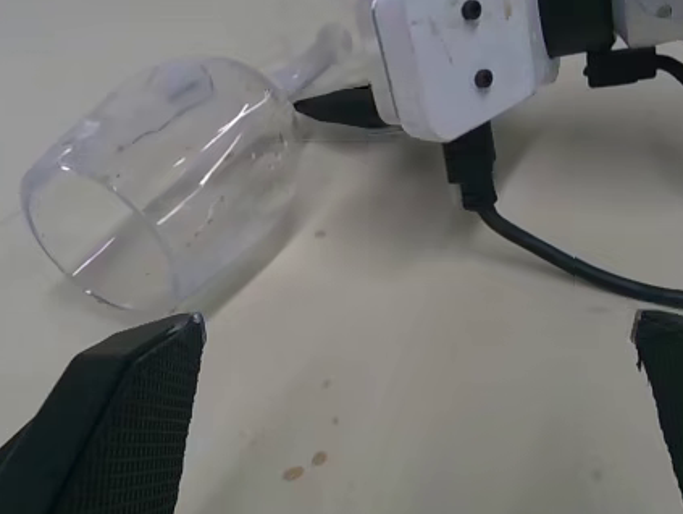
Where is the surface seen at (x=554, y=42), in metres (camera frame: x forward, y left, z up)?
(0.215, -0.072, 0.073)

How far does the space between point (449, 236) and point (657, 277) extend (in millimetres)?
75

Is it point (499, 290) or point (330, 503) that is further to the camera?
point (499, 290)

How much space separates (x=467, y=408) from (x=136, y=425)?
4.96 inches

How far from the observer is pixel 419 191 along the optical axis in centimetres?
26.9

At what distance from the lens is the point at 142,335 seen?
0.288 feet

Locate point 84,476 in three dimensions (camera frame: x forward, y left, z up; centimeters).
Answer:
(6.3, 2.5, -2.2)

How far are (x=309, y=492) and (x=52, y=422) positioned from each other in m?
0.112

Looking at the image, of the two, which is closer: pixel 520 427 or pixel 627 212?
pixel 520 427

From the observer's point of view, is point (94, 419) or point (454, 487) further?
point (454, 487)

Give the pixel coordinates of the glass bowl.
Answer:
(157,181)

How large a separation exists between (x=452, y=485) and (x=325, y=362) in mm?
57

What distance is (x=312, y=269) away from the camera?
0.237m

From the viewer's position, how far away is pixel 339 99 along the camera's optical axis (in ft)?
0.901

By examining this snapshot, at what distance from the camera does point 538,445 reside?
17.1cm

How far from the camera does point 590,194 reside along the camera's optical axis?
0.258 metres

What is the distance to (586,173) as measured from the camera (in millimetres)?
269

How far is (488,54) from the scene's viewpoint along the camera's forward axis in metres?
0.197
